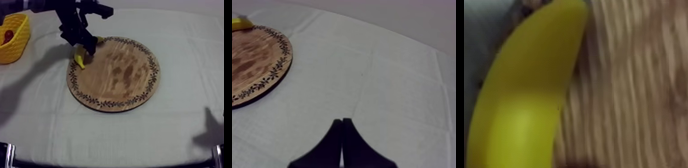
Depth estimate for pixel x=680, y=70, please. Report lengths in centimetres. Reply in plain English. The distance between the lens and pixel x=680, y=70 is 18 centimeters.
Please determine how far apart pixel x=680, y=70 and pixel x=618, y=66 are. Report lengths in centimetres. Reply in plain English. The distance separating pixel x=680, y=70 and pixel x=618, y=66 is roughly 5 centimeters.
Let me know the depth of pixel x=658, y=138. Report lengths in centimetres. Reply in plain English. The estimated depth of pixel x=658, y=138 from the camera is 17 centimeters.
